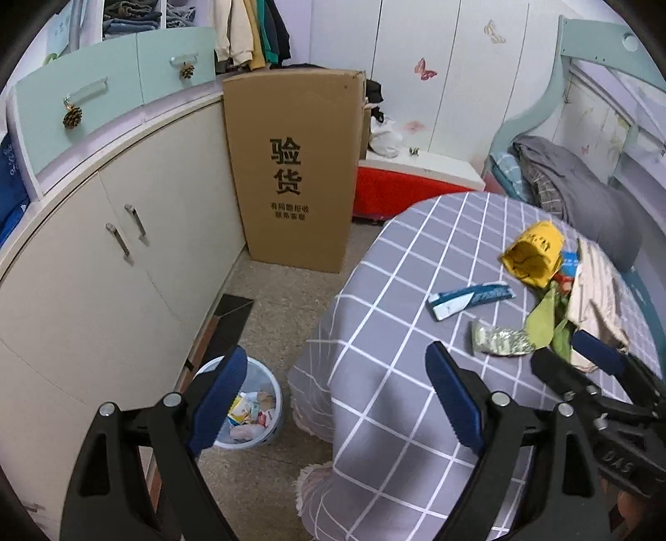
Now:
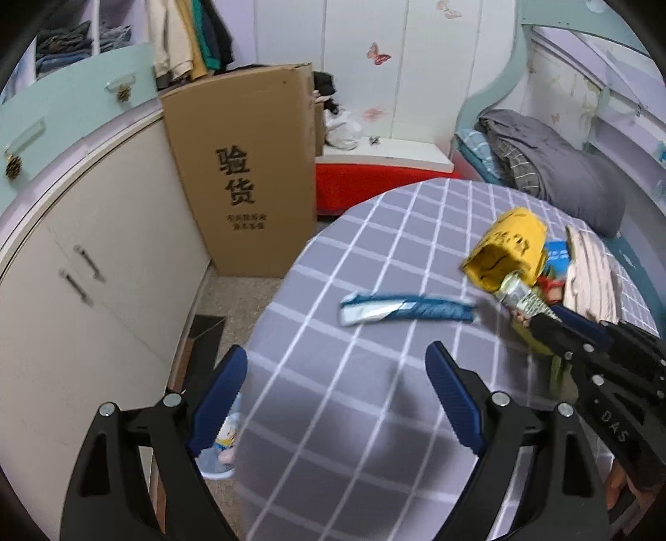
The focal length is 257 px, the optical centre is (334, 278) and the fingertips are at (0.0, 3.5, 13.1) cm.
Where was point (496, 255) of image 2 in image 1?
[525, 253]
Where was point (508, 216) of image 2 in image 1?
[535, 225]
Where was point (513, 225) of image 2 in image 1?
[539, 231]
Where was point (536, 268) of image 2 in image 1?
[554, 264]
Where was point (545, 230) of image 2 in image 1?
[563, 240]
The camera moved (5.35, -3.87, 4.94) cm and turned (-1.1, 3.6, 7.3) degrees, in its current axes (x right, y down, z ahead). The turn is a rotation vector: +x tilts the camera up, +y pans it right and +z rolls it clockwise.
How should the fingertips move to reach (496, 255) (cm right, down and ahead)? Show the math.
Match in image 1: (525, 253)
Lens distortion: too large to triangulate
Depth by eye ≈ 18.0 cm
Right of the camera ≈ 13.3 cm
Down from the camera ≈ -1.9 cm
From the fingertips = (right, down, depth) - fingertips = (13.3, -1.9, 18.0) - (0.0, 3.5, 13.1) = (13.3, -5.4, 4.9) cm
Would the fingertips close on that exact spot? no
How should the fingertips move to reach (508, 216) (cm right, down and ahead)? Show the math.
Match in image 1: (535, 225)
Lens distortion: too large to triangulate
Depth by eye ≈ 19.6 cm
Right of the camera ≈ 16.3 cm
Down from the camera ≈ -5.8 cm
From the fingertips = (right, down, depth) - fingertips = (16.3, -5.8, 19.6) - (0.0, 3.5, 13.1) = (16.3, -9.3, 6.5) cm
Would the fingertips close on that exact spot? no
